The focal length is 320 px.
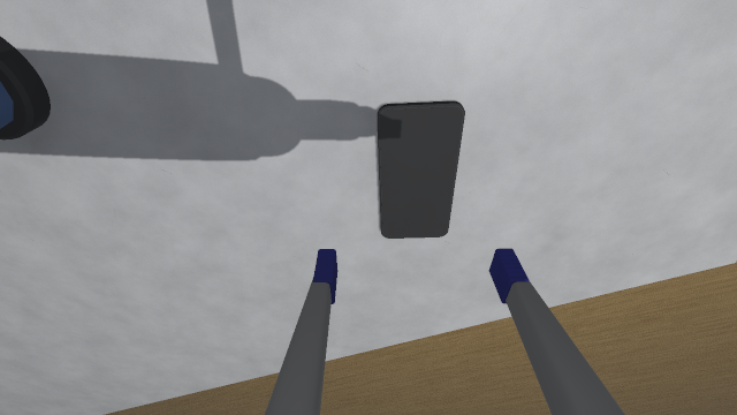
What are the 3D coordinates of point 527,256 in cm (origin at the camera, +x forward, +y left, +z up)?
(37.2, -18.3, -5.6)

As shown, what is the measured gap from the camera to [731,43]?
23.0cm

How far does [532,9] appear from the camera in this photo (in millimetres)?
219

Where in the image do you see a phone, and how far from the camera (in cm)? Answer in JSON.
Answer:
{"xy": [418, 166], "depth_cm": 28.9}

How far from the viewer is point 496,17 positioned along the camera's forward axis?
0.222 meters

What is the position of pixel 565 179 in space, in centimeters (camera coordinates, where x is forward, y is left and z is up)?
(30.5, -18.6, 2.7)

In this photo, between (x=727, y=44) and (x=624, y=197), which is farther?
(x=624, y=197)

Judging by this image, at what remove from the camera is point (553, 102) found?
259 mm

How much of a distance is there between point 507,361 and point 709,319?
1.179 meters

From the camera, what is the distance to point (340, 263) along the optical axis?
15.11 inches

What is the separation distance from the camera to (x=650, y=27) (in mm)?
225

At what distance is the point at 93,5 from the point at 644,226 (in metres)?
0.518

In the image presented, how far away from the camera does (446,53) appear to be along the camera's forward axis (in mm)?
237

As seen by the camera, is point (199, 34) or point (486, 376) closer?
point (199, 34)

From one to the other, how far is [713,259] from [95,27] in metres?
0.636

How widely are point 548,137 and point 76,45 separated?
0.375 metres

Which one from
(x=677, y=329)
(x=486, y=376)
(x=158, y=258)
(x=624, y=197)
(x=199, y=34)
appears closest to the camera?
(x=199, y=34)

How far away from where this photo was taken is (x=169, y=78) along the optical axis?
251 mm
